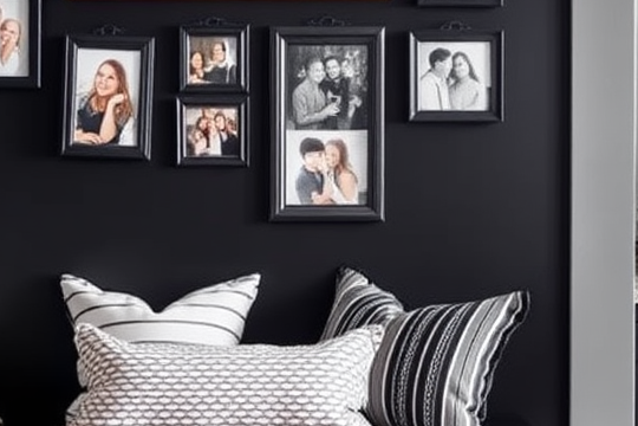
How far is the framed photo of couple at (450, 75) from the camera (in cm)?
306.6
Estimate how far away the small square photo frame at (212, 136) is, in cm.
309.0
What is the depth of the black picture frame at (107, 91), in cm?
307.4
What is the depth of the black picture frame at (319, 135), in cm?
308.4
